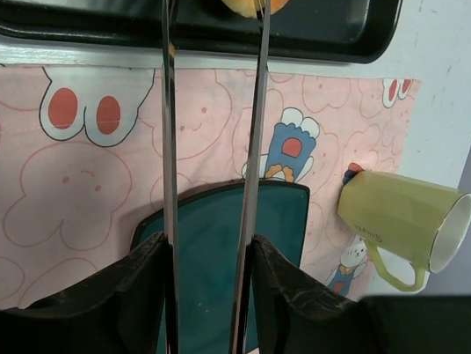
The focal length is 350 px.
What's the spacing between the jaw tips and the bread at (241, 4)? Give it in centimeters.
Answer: Around 14.9 cm, I'd say.
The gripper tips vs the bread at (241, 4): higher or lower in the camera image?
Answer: In the camera image, the gripper tips appear lower than the bread at (241, 4).
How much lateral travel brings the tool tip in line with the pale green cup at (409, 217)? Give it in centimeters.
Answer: Something like 18.0 cm to the right.
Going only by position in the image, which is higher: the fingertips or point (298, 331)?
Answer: In the image, the fingertips appear higher than point (298, 331).
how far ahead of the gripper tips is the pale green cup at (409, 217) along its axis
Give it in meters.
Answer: Roughly 0.113 m.
